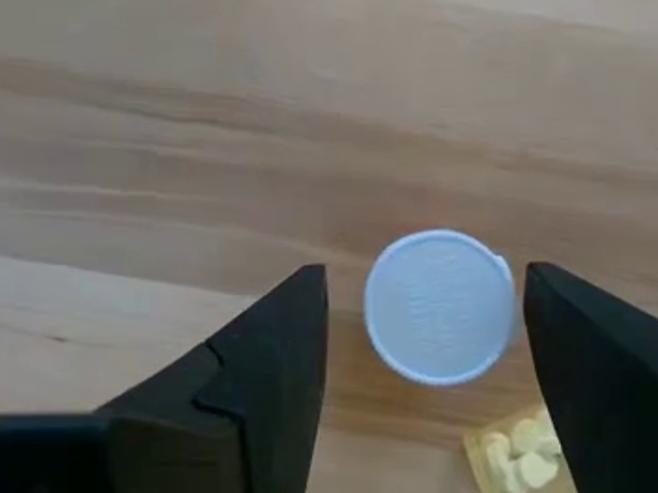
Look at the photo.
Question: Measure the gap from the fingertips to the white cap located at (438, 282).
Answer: 0.2 cm.

